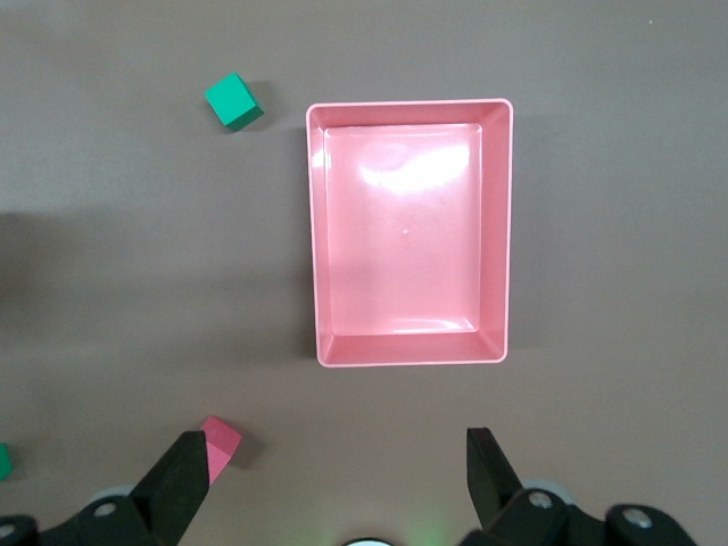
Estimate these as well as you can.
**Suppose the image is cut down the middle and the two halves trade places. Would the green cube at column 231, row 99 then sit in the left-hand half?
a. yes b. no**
b

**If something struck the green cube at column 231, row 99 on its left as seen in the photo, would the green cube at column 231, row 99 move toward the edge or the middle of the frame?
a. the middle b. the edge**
a

